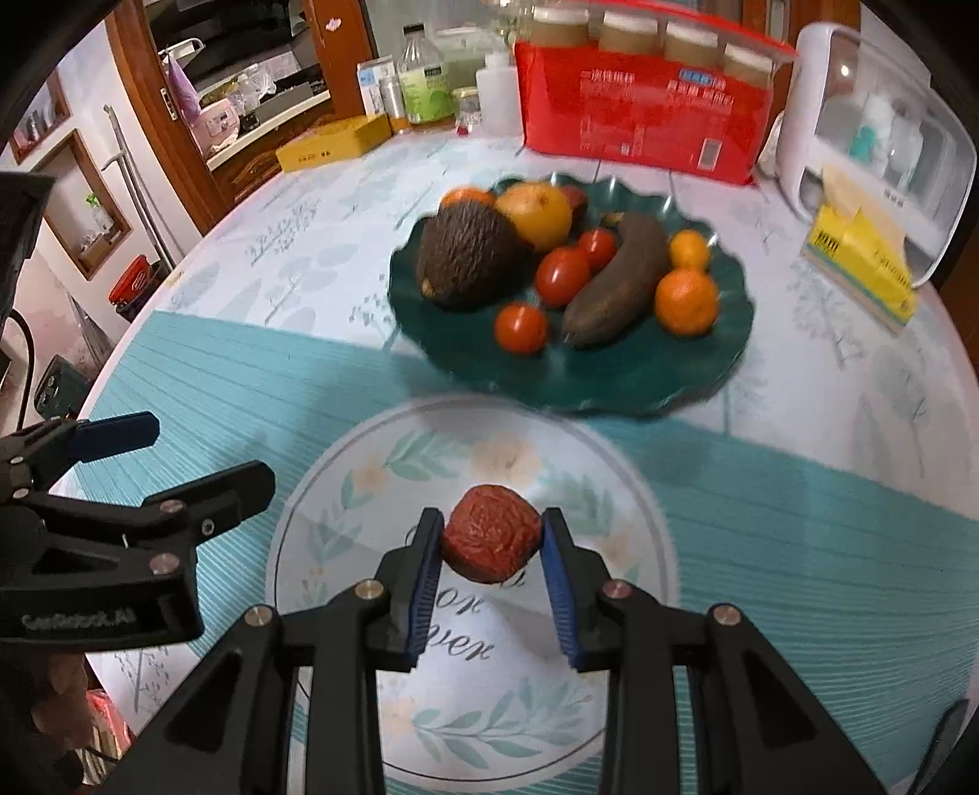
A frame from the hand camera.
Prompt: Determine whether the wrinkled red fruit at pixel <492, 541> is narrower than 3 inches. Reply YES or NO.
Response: YES

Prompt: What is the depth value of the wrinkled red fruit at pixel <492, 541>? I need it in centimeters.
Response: ~10.9 centimeters

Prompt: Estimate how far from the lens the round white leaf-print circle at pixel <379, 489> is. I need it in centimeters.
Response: ~18.2 centimeters

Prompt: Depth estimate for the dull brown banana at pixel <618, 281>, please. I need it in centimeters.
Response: ~18.6 centimeters

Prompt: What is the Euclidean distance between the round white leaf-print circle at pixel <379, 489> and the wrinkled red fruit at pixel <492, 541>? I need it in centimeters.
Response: ~9.3 centimeters

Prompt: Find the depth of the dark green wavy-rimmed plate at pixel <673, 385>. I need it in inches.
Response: ~6.6 inches

